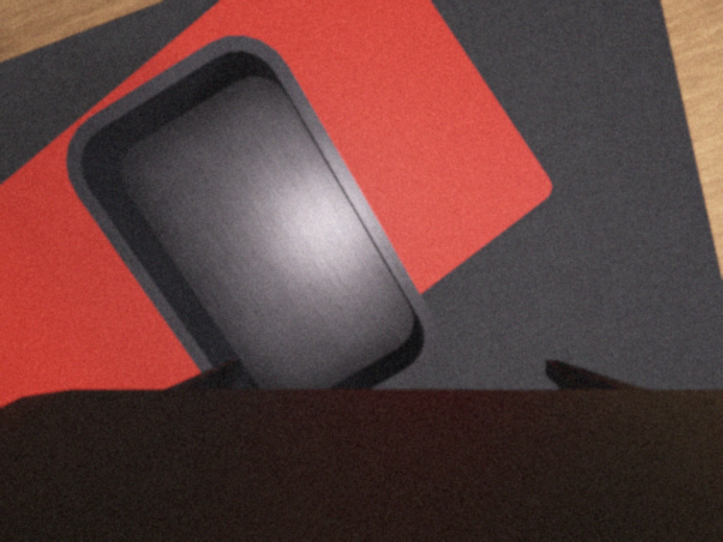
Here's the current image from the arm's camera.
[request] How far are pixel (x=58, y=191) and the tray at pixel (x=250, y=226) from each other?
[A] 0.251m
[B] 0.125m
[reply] B
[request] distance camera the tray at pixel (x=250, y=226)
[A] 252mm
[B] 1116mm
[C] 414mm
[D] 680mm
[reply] A
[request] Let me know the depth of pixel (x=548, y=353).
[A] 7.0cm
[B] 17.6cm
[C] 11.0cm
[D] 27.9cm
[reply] D
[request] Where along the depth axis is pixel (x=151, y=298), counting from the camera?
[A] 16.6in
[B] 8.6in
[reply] B
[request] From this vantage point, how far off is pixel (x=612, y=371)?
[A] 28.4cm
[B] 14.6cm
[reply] A
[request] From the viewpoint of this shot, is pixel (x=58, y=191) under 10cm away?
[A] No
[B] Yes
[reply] A
